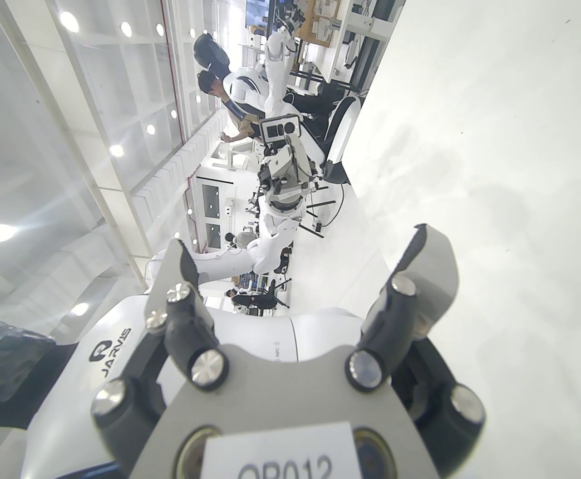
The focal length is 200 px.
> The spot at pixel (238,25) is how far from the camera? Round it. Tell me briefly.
The camera is separated from the spot at pixel (238,25) by 163 inches.
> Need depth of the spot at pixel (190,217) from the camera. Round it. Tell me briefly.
From the lens, the spot at pixel (190,217) is about 219 inches away.
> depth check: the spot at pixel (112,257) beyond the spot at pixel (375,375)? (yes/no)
Yes
